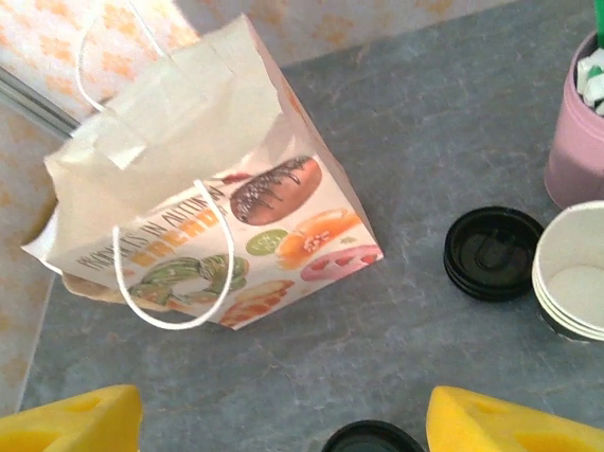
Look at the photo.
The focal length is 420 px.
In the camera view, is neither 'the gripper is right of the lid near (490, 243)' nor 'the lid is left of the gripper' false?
no
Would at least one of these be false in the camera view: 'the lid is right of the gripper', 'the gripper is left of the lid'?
no
